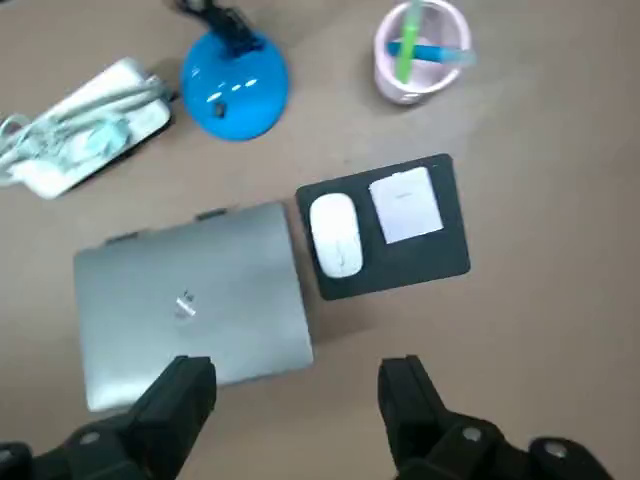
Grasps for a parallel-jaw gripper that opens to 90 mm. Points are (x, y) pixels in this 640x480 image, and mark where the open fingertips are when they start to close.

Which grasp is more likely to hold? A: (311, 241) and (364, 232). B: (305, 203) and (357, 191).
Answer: A

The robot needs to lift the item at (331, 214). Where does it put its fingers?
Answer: [[308, 240], [366, 229]]

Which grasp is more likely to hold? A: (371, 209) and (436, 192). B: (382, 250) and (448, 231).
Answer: A

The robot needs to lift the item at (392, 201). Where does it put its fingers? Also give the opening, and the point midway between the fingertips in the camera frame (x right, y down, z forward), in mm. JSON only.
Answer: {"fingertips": [[372, 216], [438, 195]], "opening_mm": 90, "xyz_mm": [107, -50, 508]}

